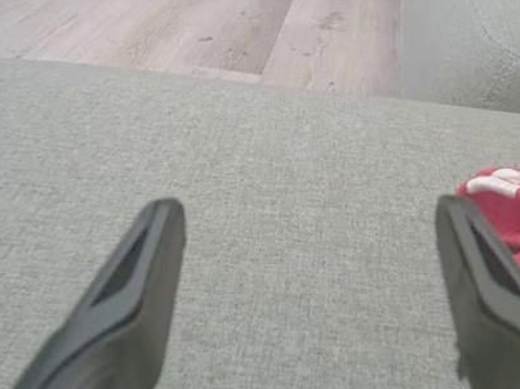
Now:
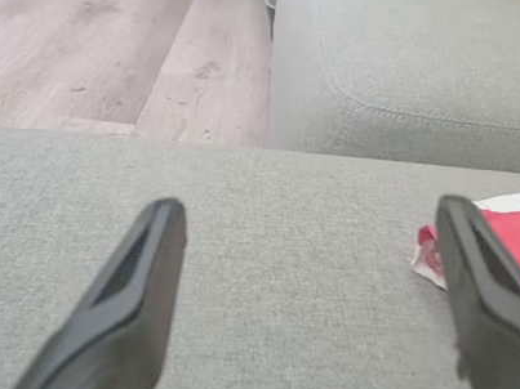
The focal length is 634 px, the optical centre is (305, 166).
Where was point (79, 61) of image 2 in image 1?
[206, 10]
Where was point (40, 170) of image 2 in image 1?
[212, 119]
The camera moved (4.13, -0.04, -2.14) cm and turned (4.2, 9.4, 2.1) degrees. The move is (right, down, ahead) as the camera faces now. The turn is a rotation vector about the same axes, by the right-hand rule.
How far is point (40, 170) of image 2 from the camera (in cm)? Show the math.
In image 1: (212, 119)
Lens distortion: small
With the camera's turn undone = (212, 119) rotated by (-4.2, -9.4, -2.1) degrees = (102, 170)
Disparity in x = 102 − 40 = 62 px
Pixels from centre = 102 − 305 = -203 px
Depth = (focal length × move right − pixels from centre × move ahead) / disparity = (634 × 4.13 − (-203) × (-2.14)) / 62 = (2618.42 − 434.42) / 62 = 2184 / 62 = 35.2 cm
